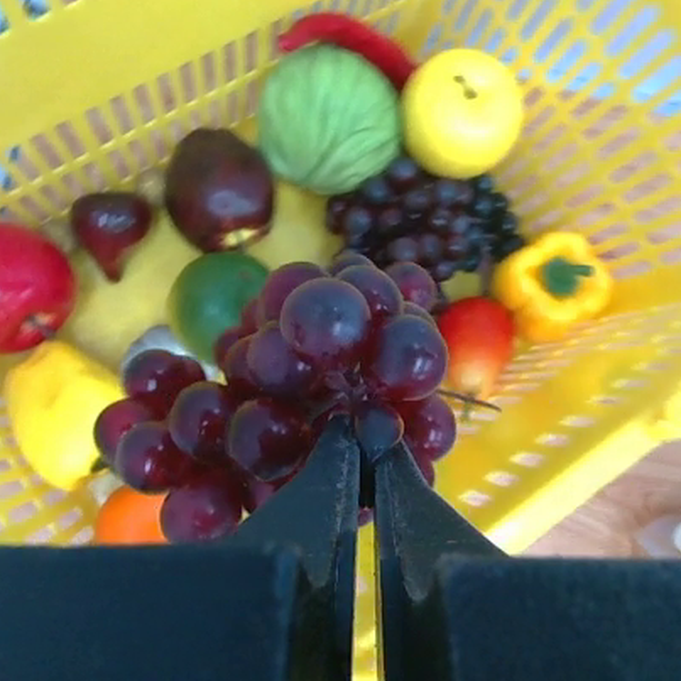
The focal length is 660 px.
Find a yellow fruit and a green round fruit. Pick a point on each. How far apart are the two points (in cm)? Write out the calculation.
Yellow fruit: at (463, 110), depth ~ 41.4 cm
Green round fruit: at (215, 286), depth ~ 40.9 cm
Gap in the image plane ~ 19.0 cm
Depth gap = 41.4 - 40.9 = 0.5 cm
Straight-line distance = sqrt(gap in the image plane**2 + depth gap**2) = sqrt(19.0**2 + 0.5**2) = 19.0 cm
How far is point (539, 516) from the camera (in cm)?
26.2
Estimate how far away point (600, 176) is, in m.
0.422
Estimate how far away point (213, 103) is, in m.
0.430
